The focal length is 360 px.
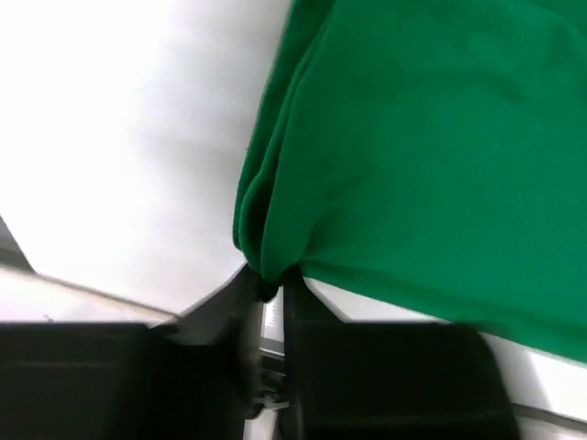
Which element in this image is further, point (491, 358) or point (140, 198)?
point (140, 198)

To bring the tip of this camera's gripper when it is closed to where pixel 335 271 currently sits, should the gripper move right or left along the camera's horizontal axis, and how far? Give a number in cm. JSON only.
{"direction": "right", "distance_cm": 2.9}

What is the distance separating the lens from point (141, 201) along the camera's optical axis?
0.558 ft

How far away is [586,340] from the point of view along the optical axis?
185mm

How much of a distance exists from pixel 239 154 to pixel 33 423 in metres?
0.12

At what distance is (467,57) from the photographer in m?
0.10

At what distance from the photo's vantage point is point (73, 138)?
5.91 inches

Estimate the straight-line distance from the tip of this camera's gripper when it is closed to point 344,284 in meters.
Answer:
0.05

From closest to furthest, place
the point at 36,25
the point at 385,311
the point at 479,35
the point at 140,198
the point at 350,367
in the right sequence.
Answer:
the point at 350,367 → the point at 479,35 → the point at 36,25 → the point at 140,198 → the point at 385,311

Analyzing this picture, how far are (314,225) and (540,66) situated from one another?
89mm

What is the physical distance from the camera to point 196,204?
16.4 cm

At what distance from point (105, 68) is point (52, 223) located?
0.11m

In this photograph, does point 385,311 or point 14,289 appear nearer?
point 385,311

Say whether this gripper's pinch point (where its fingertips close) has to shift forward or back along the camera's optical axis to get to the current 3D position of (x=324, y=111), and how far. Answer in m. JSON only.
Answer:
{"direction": "back", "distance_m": 0.031}

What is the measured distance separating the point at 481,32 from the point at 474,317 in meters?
0.14

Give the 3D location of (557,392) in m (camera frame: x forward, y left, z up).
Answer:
(0.224, -0.170, -0.107)

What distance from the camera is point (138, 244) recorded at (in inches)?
7.74

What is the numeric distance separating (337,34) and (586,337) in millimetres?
199

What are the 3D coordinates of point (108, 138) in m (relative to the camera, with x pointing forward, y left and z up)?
(0.146, 0.073, 0.035)

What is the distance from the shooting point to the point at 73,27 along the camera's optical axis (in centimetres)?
11.5

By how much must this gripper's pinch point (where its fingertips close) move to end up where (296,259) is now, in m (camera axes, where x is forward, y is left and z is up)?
(0.001, -0.010, 0.002)

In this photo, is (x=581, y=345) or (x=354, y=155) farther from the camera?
(x=581, y=345)

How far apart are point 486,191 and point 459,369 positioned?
0.389 feet

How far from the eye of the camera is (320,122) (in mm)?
121

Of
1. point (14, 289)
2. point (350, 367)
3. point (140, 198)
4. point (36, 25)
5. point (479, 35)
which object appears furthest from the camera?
point (14, 289)

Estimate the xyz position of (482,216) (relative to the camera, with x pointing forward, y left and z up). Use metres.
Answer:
(0.139, -0.077, 0.003)

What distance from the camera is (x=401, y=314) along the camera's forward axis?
7.78 inches
